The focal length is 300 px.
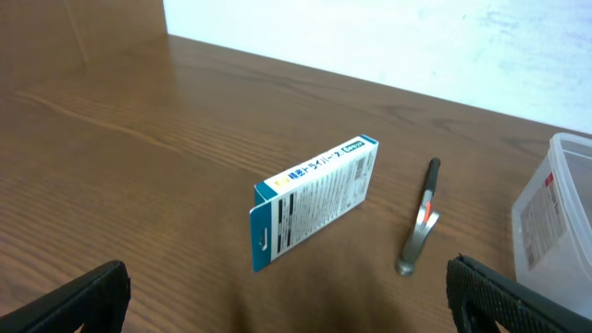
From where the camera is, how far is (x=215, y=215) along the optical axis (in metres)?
0.30

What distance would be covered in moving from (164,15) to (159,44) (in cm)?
9.0

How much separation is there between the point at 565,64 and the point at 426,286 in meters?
0.46

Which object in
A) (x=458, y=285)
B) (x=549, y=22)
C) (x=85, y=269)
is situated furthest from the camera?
(x=549, y=22)

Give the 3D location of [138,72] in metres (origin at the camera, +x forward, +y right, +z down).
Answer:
(0.531, -0.284, -0.168)

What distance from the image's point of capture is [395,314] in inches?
9.60

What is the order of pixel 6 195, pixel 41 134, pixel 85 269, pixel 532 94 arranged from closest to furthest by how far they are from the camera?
1. pixel 85 269
2. pixel 6 195
3. pixel 41 134
4. pixel 532 94

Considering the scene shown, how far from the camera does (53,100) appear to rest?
17.24 inches

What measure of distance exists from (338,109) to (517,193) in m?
0.28

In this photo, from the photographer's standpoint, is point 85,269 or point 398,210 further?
point 398,210

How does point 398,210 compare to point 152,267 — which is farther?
point 398,210

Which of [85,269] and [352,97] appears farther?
[352,97]

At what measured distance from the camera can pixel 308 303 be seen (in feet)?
0.80

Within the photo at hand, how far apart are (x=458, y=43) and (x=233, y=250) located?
49.4 cm

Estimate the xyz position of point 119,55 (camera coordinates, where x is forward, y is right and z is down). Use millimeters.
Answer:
(582, -348, -219)

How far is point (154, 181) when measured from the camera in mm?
331

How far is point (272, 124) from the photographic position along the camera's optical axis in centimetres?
44.3

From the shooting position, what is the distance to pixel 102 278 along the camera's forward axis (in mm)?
78

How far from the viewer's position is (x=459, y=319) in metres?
0.09

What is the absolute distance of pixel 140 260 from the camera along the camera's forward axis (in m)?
0.26

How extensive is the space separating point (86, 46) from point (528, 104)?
2.582 ft

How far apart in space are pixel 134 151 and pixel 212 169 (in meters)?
0.10

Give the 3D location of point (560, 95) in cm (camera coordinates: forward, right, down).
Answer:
(49.6, 43.8, -11.9)
